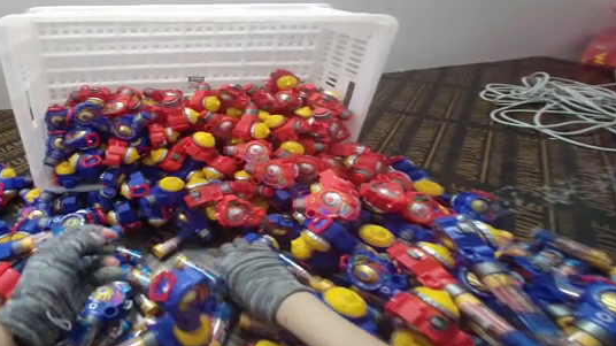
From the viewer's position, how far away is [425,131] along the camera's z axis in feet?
3.56

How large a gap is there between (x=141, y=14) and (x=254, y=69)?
0.32m

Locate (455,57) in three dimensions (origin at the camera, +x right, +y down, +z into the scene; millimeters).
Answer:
(538, -590, 1610)

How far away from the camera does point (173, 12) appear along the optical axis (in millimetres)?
511

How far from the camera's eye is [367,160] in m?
0.71

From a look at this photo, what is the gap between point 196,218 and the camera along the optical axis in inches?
24.07

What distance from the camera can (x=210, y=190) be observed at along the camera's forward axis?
577 millimetres

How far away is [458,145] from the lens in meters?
1.03

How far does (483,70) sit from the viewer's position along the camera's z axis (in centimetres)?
160.6

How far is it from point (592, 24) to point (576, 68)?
213mm

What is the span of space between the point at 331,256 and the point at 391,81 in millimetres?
1053

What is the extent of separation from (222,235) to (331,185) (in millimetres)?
205

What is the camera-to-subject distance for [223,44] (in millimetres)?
677

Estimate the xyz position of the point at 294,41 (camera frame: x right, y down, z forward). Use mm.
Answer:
(-10, -352, 745)

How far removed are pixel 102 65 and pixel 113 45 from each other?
6.0cm

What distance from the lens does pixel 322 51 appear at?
0.75 meters

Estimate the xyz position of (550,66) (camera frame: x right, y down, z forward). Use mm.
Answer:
(865, -558, 1751)

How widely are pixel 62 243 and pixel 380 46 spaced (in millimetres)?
589
